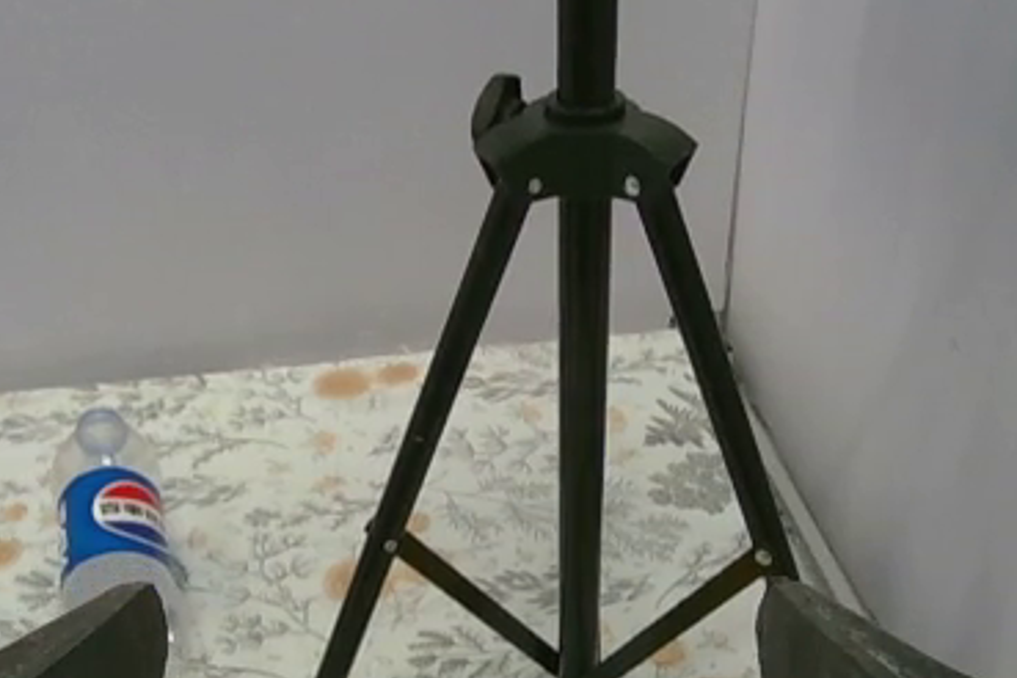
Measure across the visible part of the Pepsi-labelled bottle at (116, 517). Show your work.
Physical size ≈ 5.3 cm
Edges: (58, 520), (160, 515)
Apparent size = √((160 - 58)² + (520 - 515)²) = 102 px
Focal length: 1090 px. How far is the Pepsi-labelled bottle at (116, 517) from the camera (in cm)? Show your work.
Distance from the camera = focal length × physical size / apparent size = 1090 × 5.3 / 102 = 56.6 cm
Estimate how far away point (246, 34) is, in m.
0.67
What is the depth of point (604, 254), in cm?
37.9
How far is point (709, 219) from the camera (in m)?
0.79
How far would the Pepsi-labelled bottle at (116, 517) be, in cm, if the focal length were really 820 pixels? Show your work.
Distance from the camera = focal length × physical size / apparent size = 820 × 5.3 / 102 = 42.6 cm
